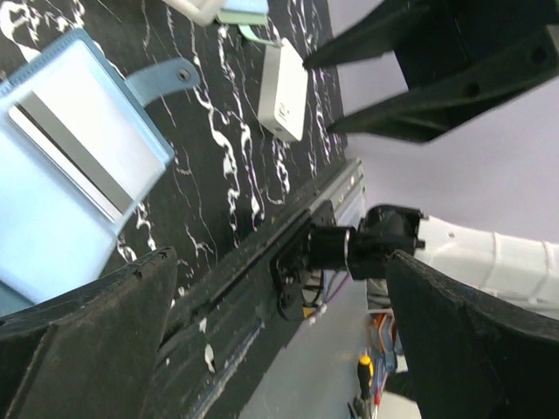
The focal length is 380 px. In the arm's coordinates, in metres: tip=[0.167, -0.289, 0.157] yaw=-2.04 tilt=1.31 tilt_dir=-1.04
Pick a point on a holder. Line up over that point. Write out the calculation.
Holder: at (27, 192)
Going straight down, the gripper lands at: (68, 251)
Offset right in the picture: about -0.022 m
Offset up in the picture: about 0.030 m
Picture right, in the arm's axes = (cos(yaw), sin(yaw)) = (cos(-2.04), sin(-2.04)) = (-0.452, -0.892)
Picture up, in the arm's axes = (-sin(yaw), cos(yaw)) = (0.892, -0.452)
Move = offset right * picture right + offset up * picture up = -0.022 * (-0.452, -0.892) + 0.030 * (0.892, -0.452) = (0.037, 0.006) m
Target = tip + move = (0.167, -0.289) + (0.037, 0.006) = (0.204, -0.283) m
Distance to move = sqrt(0.037^2 + 0.006^2) = 0.037 m
Already lined up (within 0.02 m)? 0.037 >= 0.02, so no
